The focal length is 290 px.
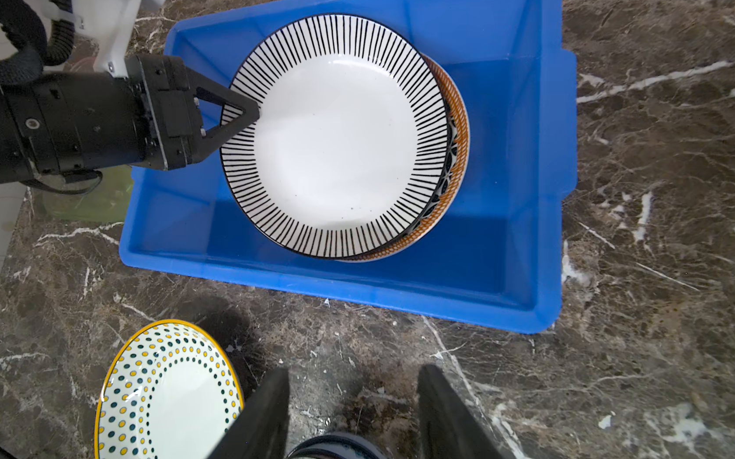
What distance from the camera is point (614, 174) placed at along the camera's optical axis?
256 millimetres

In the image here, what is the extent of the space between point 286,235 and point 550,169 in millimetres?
209

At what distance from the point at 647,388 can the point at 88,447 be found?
60.7 centimetres

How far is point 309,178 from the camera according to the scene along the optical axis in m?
0.281

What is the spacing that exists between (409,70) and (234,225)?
25.5 cm

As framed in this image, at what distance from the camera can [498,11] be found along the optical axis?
9.41 inches

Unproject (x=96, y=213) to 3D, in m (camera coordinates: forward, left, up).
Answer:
(0.411, 0.398, 0.022)

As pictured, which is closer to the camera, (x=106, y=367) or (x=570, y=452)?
(x=570, y=452)

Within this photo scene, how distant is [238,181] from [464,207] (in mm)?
215

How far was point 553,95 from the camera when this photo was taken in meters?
0.185

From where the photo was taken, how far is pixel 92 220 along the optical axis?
41.4 centimetres

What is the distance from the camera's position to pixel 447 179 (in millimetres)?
249

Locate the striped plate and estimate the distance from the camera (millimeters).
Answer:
(339,137), 275 millimeters

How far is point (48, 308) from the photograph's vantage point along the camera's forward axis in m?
0.432

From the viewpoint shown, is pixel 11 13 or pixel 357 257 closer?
pixel 11 13

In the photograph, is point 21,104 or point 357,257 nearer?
point 21,104

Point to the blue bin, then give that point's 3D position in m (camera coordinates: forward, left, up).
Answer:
(388, 301), at (0.196, -0.013, -0.044)

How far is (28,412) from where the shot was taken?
1.356 feet

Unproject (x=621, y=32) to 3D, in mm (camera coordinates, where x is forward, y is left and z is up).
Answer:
(268, -229, 168)
